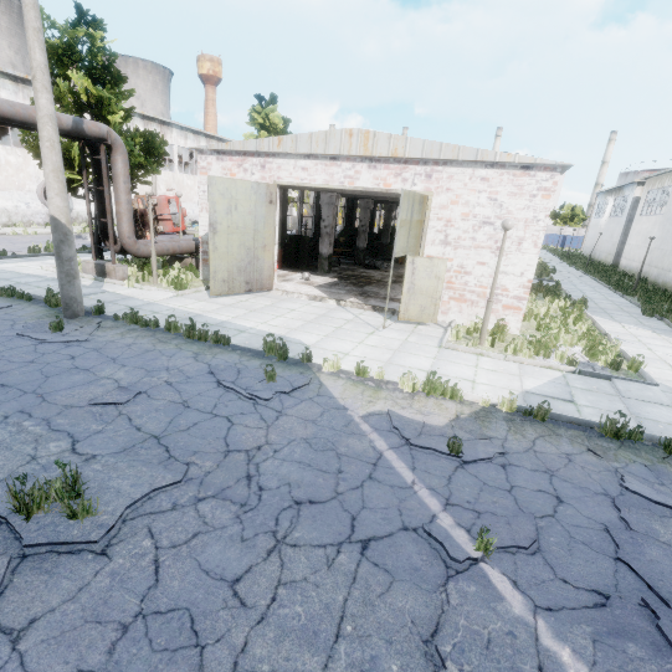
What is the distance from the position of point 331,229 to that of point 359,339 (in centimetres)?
1068

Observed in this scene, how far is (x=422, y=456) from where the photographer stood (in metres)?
5.84

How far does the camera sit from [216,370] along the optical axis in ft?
26.3

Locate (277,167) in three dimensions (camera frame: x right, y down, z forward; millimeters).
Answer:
(-2100, -6036, 14520)

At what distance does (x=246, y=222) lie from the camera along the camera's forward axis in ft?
46.3

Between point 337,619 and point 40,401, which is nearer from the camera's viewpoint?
point 337,619

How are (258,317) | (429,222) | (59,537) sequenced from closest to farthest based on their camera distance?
(59,537) → (258,317) → (429,222)

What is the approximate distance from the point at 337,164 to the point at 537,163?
6.13m

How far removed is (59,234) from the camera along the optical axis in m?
9.82

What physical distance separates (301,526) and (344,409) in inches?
113

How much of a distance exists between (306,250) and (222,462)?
17110 mm

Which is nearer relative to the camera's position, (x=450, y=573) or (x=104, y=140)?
(x=450, y=573)

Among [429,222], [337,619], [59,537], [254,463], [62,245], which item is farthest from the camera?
[429,222]

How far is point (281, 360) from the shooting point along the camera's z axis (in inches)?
353

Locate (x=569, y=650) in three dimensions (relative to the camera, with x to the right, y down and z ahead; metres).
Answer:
(1.98, 2.67, 3.28)

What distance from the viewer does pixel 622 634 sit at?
3423 mm

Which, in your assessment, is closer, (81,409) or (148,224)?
(81,409)

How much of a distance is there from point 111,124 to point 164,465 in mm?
15625

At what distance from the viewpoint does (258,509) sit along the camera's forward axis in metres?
4.50

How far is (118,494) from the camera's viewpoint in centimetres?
444

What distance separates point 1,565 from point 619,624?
18.3 ft

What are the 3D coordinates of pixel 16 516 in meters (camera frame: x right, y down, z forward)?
(-3.31, 1.87, 4.01)

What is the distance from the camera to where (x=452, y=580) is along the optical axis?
3736 millimetres
